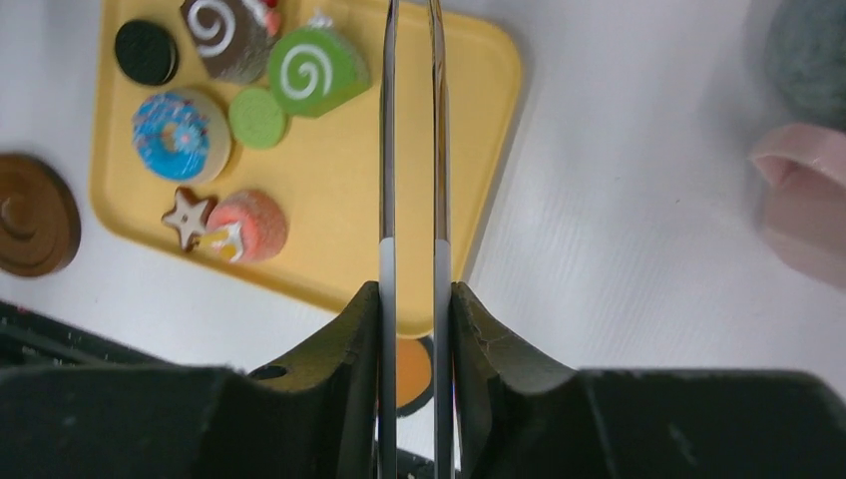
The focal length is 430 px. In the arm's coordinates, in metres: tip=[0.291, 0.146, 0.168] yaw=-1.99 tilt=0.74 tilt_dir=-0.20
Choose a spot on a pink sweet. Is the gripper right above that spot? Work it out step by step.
Pink sweet: pixel (247, 209)
Spot straight below the gripper: (462, 226)
Gap right in the picture ~ -0.151 m
Gap up in the picture ~ 0.013 m
Picture right, in the arm's axes = (cos(yaw), sin(yaw)) = (cos(-1.99), sin(-1.99)) = (-0.407, -0.913)
Picture up, in the arm's axes = (-sin(yaw), cos(yaw)) = (0.913, -0.407)
Move = gap right * picture right + gap up * picture up = -0.151 * (-0.407, -0.913) + 0.013 * (0.913, -0.407) = (0.073, 0.133) m
Target = tip + move = (0.291, 0.146) + (0.073, 0.133) = (0.364, 0.279) m
Distance to move = sqrt(0.073**2 + 0.133**2) = 0.152 m
Lined up (within 0.02 m)? 0.152 >= 0.02, so no
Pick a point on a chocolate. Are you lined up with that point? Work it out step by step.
Chocolate: pixel (39, 214)
Spot straight below the gripper: (462, 226)
Gap right in the picture ~ -0.362 m
Gap up in the picture ~ 0.003 m
Picture right, in the arm's axes = (cos(yaw), sin(yaw)) = (cos(-1.99), sin(-1.99)) = (-0.407, -0.913)
Picture up, in the arm's axes = (-sin(yaw), cos(yaw)) = (0.913, -0.407)
Move = gap right * picture right + gap up * picture up = -0.362 * (-0.407, -0.913) + 0.003 * (0.913, -0.407) = (0.150, 0.329) m
Target = tip + move = (0.291, 0.146) + (0.150, 0.329) = (0.441, 0.475) m
Distance to move = sqrt(0.150**2 + 0.329**2) = 0.362 m
Lined up (within 0.02 m)? 0.362 >= 0.02, so no
